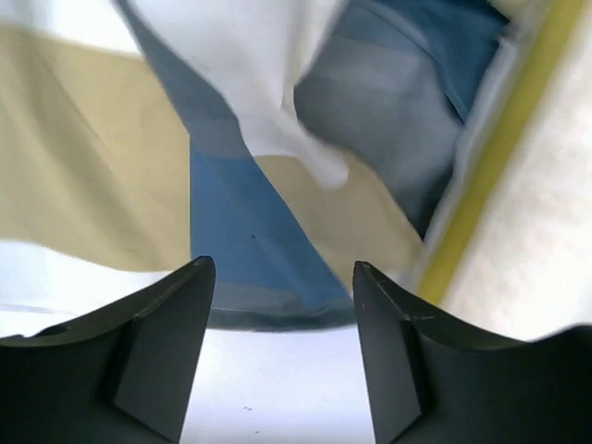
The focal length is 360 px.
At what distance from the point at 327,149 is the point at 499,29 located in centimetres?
15.3

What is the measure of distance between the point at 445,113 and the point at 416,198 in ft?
0.244

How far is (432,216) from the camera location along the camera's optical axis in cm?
33.2

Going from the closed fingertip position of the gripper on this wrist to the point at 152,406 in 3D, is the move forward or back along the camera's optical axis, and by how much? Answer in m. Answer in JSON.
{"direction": "back", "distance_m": 0.060}

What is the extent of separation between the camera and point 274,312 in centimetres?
35.9

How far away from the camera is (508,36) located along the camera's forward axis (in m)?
0.267

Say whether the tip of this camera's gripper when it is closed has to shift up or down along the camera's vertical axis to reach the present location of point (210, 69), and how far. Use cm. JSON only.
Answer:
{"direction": "up", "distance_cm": 13.2}

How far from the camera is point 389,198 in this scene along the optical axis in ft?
1.050

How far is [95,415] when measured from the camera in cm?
6.8

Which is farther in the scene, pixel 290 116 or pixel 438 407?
pixel 290 116

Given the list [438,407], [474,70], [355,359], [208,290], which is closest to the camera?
[438,407]

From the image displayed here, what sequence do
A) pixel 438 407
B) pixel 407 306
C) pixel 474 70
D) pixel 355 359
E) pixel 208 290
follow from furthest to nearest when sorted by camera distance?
pixel 355 359 > pixel 474 70 > pixel 208 290 > pixel 407 306 > pixel 438 407

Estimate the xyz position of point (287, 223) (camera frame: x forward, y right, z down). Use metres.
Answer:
(0.325, -0.008, -0.002)

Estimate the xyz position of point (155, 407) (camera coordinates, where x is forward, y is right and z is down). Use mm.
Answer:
(92, -36, 46)

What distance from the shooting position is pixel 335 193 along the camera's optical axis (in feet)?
1.036

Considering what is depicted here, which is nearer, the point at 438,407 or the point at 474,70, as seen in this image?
the point at 438,407

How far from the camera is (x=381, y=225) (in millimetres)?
328

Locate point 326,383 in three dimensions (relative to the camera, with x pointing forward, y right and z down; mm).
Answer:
(400, 34, 175)

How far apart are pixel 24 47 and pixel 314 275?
0.943ft

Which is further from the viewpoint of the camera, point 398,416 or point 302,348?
point 302,348

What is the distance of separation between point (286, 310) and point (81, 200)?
8.18 inches

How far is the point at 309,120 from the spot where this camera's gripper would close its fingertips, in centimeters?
17.5

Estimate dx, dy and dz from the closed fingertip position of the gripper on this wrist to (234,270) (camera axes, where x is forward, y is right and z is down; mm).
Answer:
(189, -51, 25)

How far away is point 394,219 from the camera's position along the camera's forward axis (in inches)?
12.90

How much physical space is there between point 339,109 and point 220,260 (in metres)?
0.168

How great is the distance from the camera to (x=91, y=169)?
0.968 ft

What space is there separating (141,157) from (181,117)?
1.89 inches
